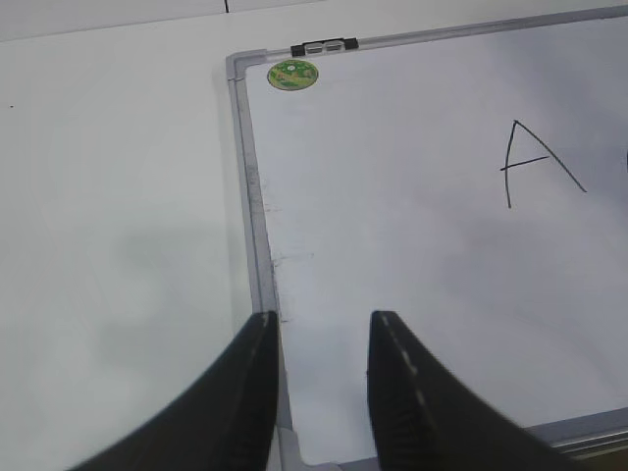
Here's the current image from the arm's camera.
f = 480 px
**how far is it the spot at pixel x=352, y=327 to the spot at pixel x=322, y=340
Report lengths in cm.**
Estimated: 2.2 centimeters.

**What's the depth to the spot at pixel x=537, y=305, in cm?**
The camera is 33.0 centimeters from the spot at pixel x=537, y=305.

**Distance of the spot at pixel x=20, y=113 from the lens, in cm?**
The camera is 48.4 centimeters from the spot at pixel x=20, y=113.

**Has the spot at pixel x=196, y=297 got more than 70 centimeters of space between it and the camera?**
Nope

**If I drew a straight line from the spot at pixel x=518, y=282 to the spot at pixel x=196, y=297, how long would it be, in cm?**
Straight line: 22.9 centimeters.

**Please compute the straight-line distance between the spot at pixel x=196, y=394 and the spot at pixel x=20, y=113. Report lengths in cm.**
Somewhere around 50.6 centimeters.

